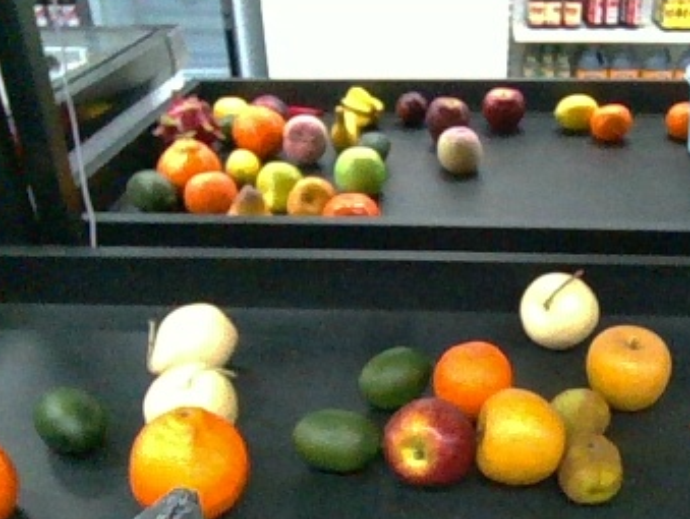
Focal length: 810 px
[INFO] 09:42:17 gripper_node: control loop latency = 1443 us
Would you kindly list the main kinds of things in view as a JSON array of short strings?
["orange fruits", "red apple", "pale round fruits", "dark green oval fruits", "small brownish fruits", "yellow fruits", "dark trays", "shelves with bottles"]

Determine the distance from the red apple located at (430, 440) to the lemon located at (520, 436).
about 7.7 centimetres

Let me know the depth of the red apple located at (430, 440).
about 67.8 centimetres

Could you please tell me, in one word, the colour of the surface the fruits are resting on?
Black

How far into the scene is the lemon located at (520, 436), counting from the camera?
about 67.2 centimetres

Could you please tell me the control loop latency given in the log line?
The control loop latency is 1443 us.

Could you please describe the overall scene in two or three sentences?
Assorted fruits are laid out on two dark trays or display surfaces, one behind the other. The back one holds a crowded cluster on its left side, while the fruits on the front one are more spread out. Shelves with packaged goods and bottles can be seen in the background.

